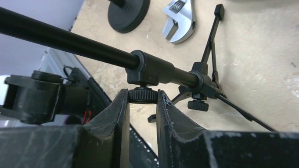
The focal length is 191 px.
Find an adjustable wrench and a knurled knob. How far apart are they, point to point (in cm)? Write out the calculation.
Adjustable wrench: pixel (182, 12), depth ≈ 29.0 cm
Knurled knob: pixel (145, 94), depth ≈ 12.6 cm
Gap across the image ≈ 12.0 cm
Depth gap = 29.0 - 12.6 = 16.4 cm
Distance = √(gap across the image² + depth gap²) = √(12.0² + 16.4²) = 20.3 cm
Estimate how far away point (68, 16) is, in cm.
59.6
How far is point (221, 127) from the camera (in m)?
0.236
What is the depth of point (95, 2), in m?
0.493
